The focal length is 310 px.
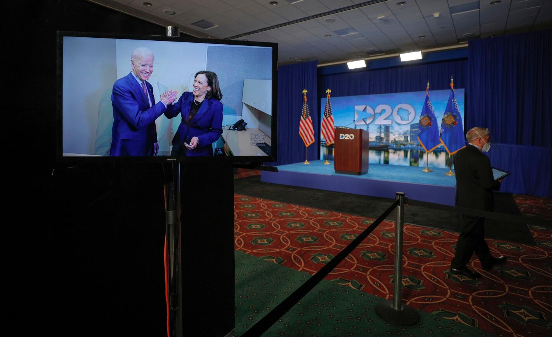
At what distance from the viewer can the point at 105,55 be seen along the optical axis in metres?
0.96

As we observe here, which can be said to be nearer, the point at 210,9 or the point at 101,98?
the point at 101,98

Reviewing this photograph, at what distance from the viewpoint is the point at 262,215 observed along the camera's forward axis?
15.5 ft

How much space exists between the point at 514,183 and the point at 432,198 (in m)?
2.46

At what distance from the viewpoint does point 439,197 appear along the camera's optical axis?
209 inches

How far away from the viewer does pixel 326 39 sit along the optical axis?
24.7 ft

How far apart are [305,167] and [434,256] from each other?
5096 millimetres

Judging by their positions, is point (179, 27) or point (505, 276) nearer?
point (179, 27)

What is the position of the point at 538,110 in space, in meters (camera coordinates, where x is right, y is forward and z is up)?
(5.65, 6.67, 1.25)

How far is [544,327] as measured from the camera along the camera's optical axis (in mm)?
1993

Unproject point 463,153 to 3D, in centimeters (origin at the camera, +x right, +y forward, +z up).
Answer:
(164, 271, 13)

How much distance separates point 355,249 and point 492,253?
4.56 ft

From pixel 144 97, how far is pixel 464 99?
8709mm

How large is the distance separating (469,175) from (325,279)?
152 cm

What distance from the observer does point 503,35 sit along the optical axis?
6.89 metres

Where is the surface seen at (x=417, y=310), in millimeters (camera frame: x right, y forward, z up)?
(1004, 2202, -1004)

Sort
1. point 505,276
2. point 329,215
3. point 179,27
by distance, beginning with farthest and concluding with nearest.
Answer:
1. point 329,215
2. point 505,276
3. point 179,27

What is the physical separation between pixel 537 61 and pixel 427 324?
724cm

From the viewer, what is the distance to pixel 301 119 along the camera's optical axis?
9.77m

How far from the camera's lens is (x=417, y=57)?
8.04 meters

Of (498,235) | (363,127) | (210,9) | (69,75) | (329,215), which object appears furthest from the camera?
(363,127)

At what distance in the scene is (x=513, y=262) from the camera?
9.81 feet

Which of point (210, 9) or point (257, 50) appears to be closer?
point (257, 50)
